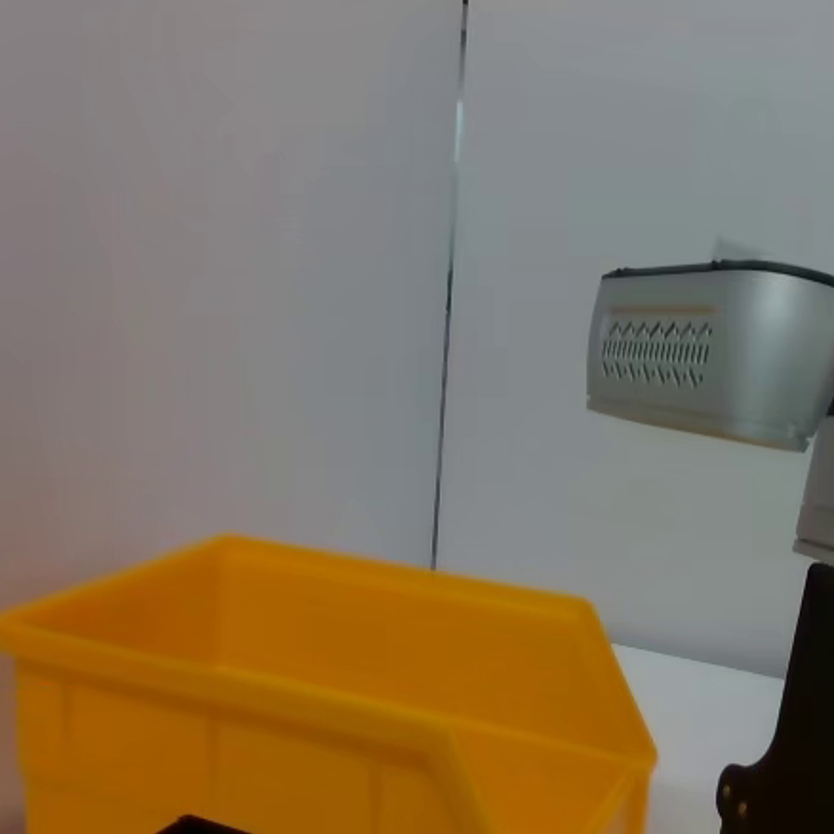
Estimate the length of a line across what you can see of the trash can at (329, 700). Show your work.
Actual span ≈ 23.3 cm
Edges: (18, 700), (635, 700)
Apparent span = 635 − 18 = 617 px
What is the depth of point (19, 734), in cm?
42.5
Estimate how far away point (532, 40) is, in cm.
75.7
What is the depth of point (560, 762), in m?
0.482
